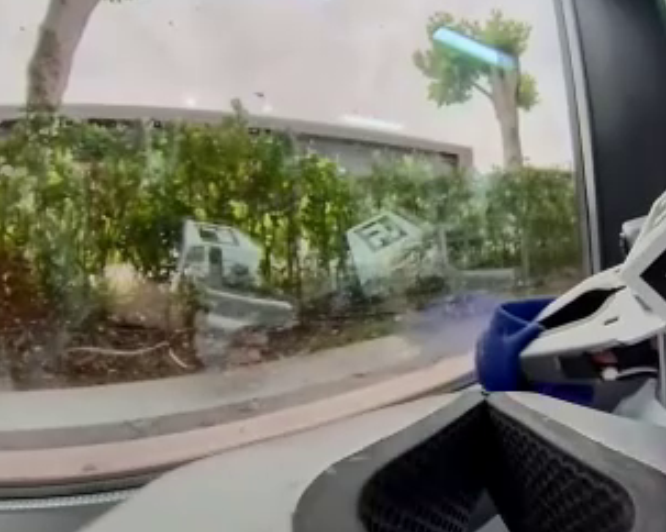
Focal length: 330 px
Question: Tell me how much more distant the spot at pixel <653, 168> is than the spot at pixel <640, 317>. In inches, please. Just the number.
Answer: 5.0

Question: How far are the spot at pixel <565, 357> and the spot at pixel <365, 34> from each other, in inches? Just the number.
Answer: 11.6

Question: Assess if the spot at pixel <565, 357> is at a larger distance from the camera than the spot at pixel <359, 20>.
Answer: No.

Question: What's the camera's distance to the spot at pixel <616, 56>, in inches? Just the number.
Answer: 9.9

Question: 20 in: is the spot at pixel <535, 157> farther than that from the camera?
Answer: No.

Question: At what distance from the camera does the spot at pixel <365, 34> appear, in inches? Just the number.
Answer: 10.0

Question: The spot at pixel <616, 56> is how far from the spot at pixel <640, 317>, in inches? Just the number.
Answer: 14.5

Question: How far from the spot at pixel <535, 157> is the spot at pixel <653, 168>, in inches? Just the number.
Answer: 5.8

